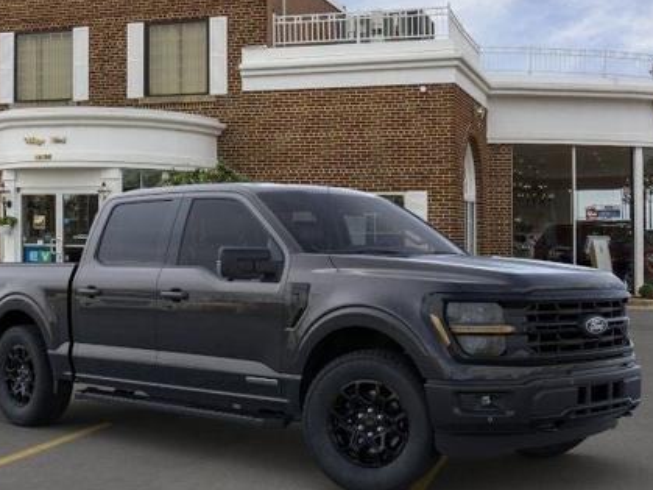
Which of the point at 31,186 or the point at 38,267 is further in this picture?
the point at 31,186

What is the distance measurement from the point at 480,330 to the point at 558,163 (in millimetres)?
20444

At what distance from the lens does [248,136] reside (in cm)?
2318

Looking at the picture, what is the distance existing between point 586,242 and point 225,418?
65.1 feet

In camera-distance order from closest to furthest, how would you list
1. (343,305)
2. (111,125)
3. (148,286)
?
(343,305)
(148,286)
(111,125)

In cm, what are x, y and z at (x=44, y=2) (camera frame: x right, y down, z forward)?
(-722, -620, 2517)

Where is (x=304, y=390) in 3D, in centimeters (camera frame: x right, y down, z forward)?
(-14, 92, 619)

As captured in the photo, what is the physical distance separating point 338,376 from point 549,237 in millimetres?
19825

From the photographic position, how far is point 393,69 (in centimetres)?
2155

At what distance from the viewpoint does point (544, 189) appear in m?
25.1

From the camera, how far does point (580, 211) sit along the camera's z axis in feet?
81.7

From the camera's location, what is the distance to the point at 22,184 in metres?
22.4

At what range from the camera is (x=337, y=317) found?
5.94 m

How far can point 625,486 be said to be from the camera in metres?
6.17

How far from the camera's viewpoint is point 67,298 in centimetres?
777

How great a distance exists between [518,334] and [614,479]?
144cm

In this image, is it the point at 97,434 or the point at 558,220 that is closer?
the point at 97,434

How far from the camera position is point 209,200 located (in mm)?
7118

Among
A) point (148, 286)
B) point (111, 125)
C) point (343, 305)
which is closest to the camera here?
point (343, 305)

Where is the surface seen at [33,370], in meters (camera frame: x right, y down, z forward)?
(-2.41, 1.03, 8.02)

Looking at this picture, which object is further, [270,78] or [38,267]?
[270,78]

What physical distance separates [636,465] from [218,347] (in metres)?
2.95

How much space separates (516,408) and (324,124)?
56.5 feet
